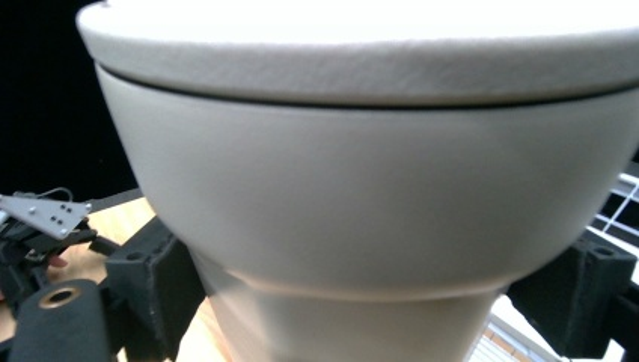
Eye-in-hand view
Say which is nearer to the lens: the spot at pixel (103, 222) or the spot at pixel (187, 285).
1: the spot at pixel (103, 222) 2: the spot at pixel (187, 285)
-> 2
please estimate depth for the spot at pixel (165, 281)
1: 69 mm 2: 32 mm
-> 1
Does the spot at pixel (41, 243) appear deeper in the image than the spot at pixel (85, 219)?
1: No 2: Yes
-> 1
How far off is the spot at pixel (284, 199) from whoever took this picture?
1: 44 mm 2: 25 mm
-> 1
